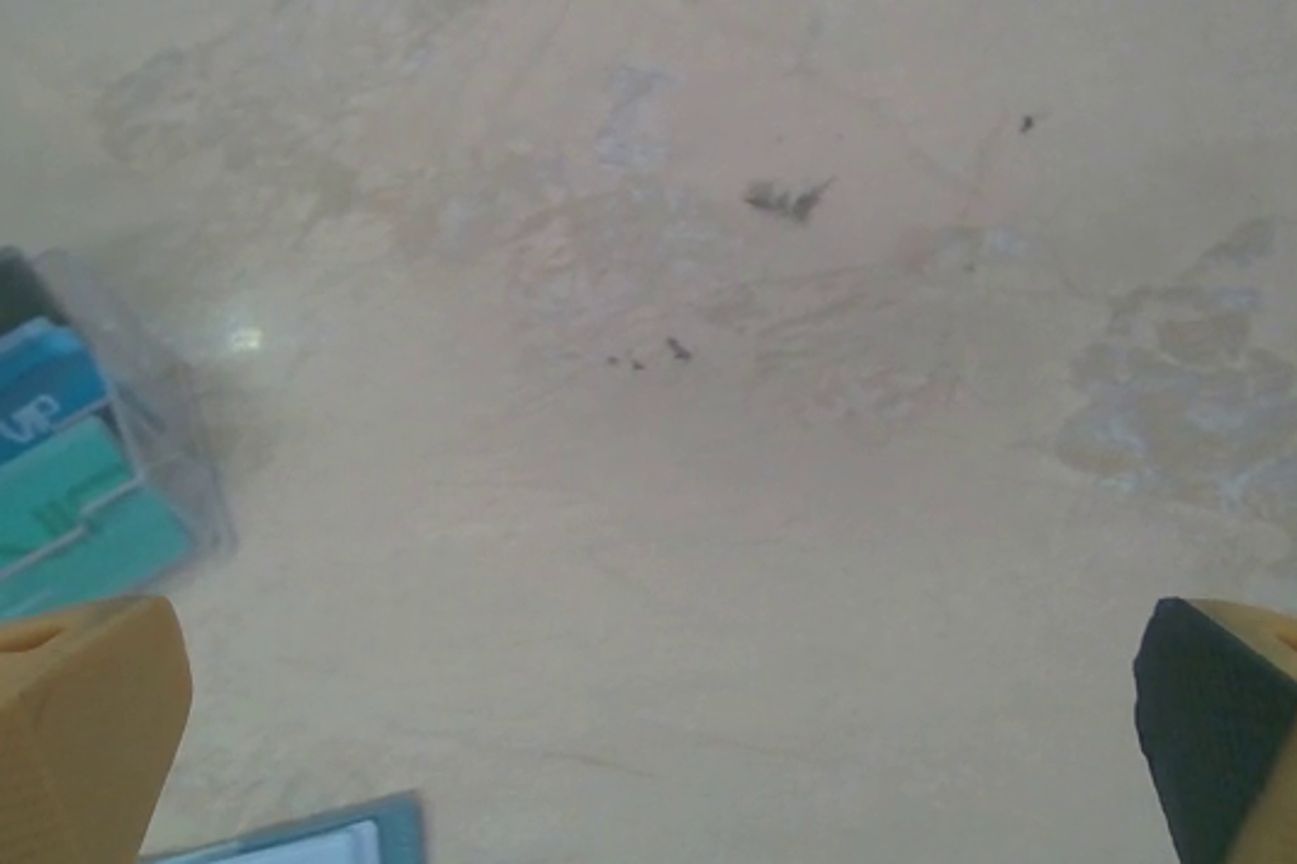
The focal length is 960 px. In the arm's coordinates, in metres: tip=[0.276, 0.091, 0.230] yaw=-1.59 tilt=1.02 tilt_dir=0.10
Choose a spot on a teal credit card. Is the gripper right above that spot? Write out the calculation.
Teal credit card: at (59, 529)
Where the gripper would land: (815, 794)
Gap right in the image ≈ -0.253 m
Gap up in the image ≈ 0.081 m
Image right, in the arm's axes = (cos(yaw), sin(yaw)) = (cos(-1.59), sin(-1.59)) = (-0.019, -1.000)
Image up, in the arm's axes = (-sin(yaw), cos(yaw)) = (1.000, -0.019)
Move = gap right × image right + gap up × image up = -0.253 × (-0.019, -1.000) + 0.081 × (1.000, -0.019) = (0.086, 0.251) m
Goal = tip + move = (0.276, 0.091) + (0.086, 0.251) = (0.362, 0.342) m
Distance to move = √(0.086² + 0.251²) = 0.265 m
Lined up (within 0.02 m)? 0.265 ≥ 0.02, so no
